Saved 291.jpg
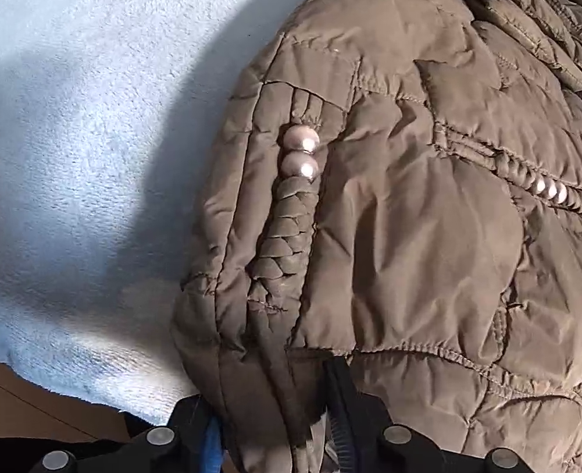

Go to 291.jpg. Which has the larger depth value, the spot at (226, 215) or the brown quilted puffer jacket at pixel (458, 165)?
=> The brown quilted puffer jacket at pixel (458, 165).
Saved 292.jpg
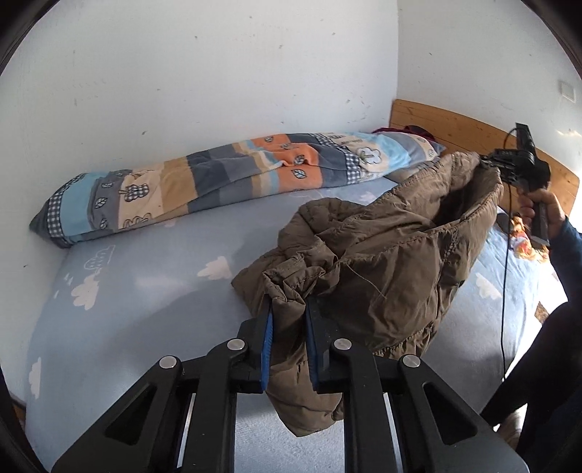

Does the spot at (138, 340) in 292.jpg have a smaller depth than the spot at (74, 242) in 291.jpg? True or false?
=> False.
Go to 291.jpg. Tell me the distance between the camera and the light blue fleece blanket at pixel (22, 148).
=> About 11.0 centimeters.
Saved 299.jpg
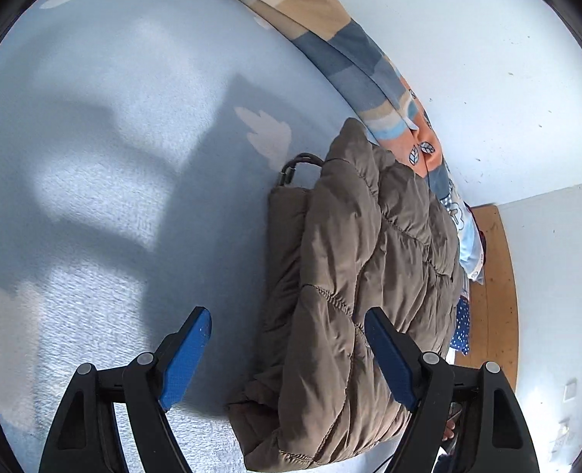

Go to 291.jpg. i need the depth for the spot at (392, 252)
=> About 10.7 centimeters.
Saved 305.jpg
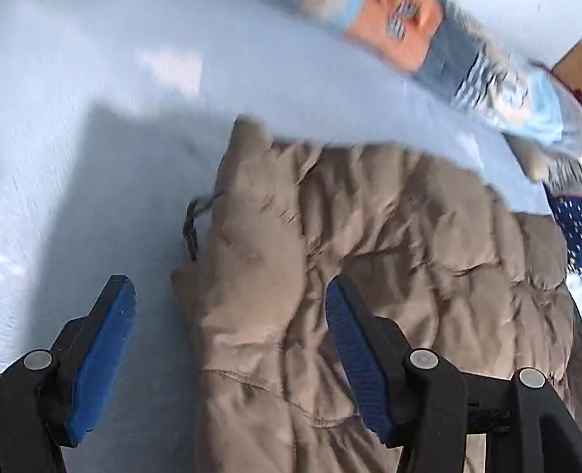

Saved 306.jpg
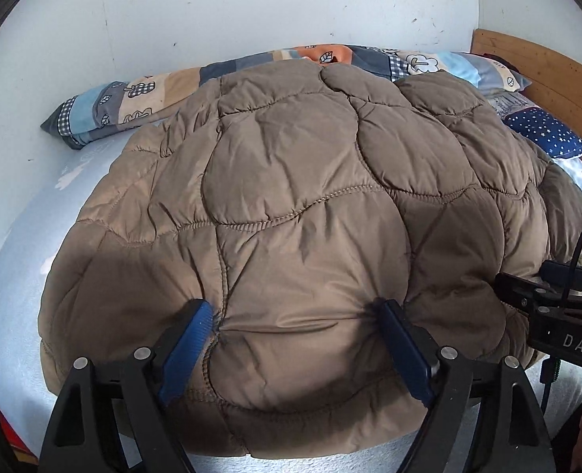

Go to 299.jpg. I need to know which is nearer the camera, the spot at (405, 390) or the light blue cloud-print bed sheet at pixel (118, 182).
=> The spot at (405, 390).
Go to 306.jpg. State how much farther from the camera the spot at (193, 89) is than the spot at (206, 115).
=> About 40.5 centimeters.
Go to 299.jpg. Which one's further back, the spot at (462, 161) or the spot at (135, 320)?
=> The spot at (462, 161).
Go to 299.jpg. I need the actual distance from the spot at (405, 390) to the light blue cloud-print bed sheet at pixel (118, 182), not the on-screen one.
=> About 20.9 centimeters.
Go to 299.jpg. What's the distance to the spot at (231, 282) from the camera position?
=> About 19.8 centimeters.
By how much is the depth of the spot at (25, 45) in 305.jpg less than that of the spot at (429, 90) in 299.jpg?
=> 43.7 centimeters.
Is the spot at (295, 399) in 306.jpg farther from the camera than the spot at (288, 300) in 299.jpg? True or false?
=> False.
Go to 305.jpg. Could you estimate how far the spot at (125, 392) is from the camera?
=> About 21.3 centimeters.
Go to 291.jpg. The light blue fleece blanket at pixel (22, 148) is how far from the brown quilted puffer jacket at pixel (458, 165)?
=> About 17.0 centimeters.
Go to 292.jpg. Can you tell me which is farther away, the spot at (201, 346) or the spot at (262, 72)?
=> The spot at (262, 72).
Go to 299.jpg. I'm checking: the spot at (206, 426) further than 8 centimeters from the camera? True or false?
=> True.
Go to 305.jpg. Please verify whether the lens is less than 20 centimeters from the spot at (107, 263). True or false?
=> False.
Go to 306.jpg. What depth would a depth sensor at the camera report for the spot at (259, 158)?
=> About 11.1 centimeters.
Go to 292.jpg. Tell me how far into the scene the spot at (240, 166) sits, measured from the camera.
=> About 72.1 centimeters.
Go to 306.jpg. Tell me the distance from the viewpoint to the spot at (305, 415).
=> About 7.7 centimeters.
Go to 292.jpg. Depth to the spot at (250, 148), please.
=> About 95.1 centimeters.
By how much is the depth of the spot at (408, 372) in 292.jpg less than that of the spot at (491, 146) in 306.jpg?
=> 6.2 centimeters.
